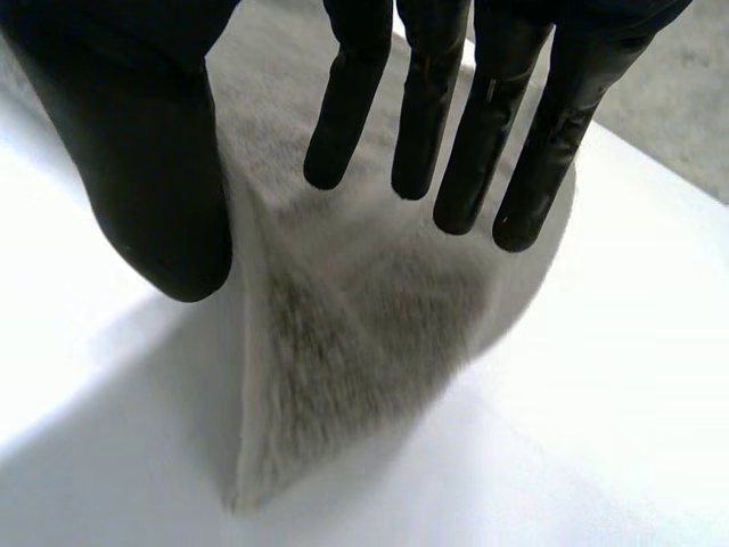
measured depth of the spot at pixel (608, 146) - 0.538 meters
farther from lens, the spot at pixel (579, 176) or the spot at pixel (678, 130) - the spot at pixel (678, 130)
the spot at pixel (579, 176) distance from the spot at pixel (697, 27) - 0.226 meters
